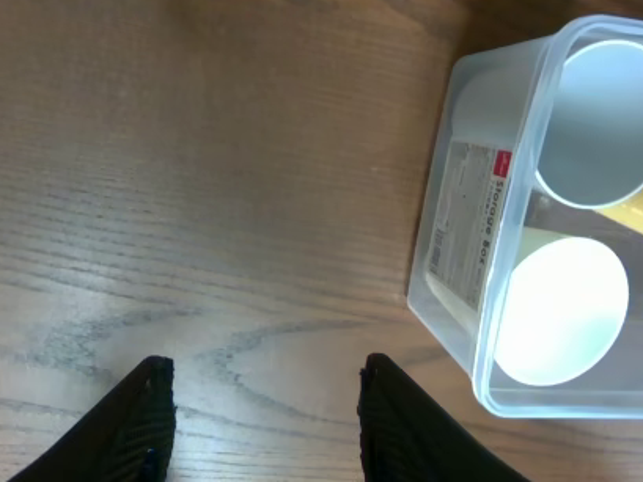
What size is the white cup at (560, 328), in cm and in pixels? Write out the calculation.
Real span ~ 7.6 cm
Edges: (549, 385), (579, 237)
Span in pixels = sqrt((579 - 549)**2 + (385 - 237)**2) = 151 px
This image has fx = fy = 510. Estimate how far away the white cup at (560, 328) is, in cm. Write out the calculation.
Depth = focal length * real span / span in pixels = 510 * 7.6 / 151 = 25.7 cm
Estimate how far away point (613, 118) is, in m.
0.253
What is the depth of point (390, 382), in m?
0.079
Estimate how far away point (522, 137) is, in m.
0.218
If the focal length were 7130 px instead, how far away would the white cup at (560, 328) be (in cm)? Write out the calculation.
Depth = focal length * real span / span in pixels = 7130 * 7.6 / 151 = 358.9 cm
